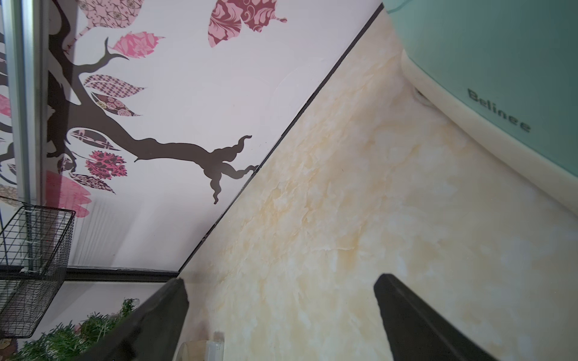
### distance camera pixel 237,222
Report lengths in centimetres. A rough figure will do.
approx. 54 cm

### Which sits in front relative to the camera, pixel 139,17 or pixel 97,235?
pixel 139,17

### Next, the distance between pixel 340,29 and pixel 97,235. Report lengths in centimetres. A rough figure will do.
approx. 85 cm

